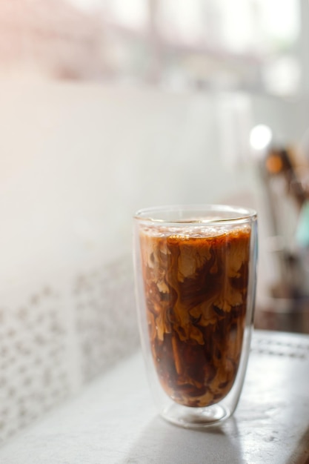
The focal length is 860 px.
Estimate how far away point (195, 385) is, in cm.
56.7
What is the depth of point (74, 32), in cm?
70.9
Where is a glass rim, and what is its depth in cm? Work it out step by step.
Pixel: (195, 209)
Edges: (133, 216), (256, 213)
Size in the image = √((256 − 133)² + (216 − 213)²) = 123 px
Real size ≈ 8.6 cm
Distance = focal length × real size ÷ size in the image = 860 × 8.6 ÷ 123 = 60.1 cm
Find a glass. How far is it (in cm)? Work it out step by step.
Pixel: (196, 305)
Edges: (194, 205), (196, 425)
Size in the image = √((196 − 194)² + (425 − 205)²) = 220 px
Real size ≈ 14.4 cm
Distance = focal length × real size ÷ size in the image = 860 × 14.4 ÷ 220 = 56.3 cm
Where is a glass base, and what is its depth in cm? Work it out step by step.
Pixel: (195, 416)
Edges: (161, 414), (230, 415)
Size in the image = √((230 − 161)² + (415 − 414)²) = 69 px
Real size ≈ 4.6 cm
Distance = focal length × real size ÷ size in the image = 860 × 4.6 ÷ 69 = 57.3 cm
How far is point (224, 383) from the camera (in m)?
0.57
